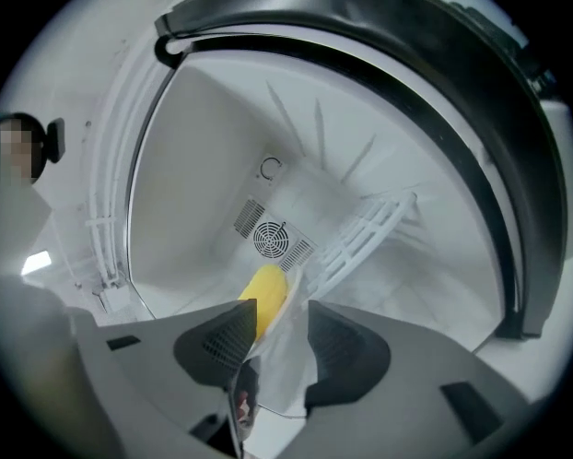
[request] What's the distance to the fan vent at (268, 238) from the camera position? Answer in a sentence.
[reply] The distance between the camera and the fan vent at (268, 238) comes out to 11.4 inches.
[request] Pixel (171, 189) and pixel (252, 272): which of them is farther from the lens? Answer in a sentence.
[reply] When pixel (171, 189) and pixel (252, 272) are compared by camera distance, the farther is pixel (252, 272).
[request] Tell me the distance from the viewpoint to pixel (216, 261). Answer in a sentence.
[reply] In camera coordinates, pixel (216, 261) has a depth of 13.8 inches.
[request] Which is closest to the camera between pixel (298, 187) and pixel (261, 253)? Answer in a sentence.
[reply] Of pixel (298, 187) and pixel (261, 253), the shallower in depth is pixel (298, 187).
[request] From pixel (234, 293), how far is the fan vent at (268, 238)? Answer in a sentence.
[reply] The segment joining pixel (234, 293) and the fan vent at (268, 238) has a length of 6.8 inches.
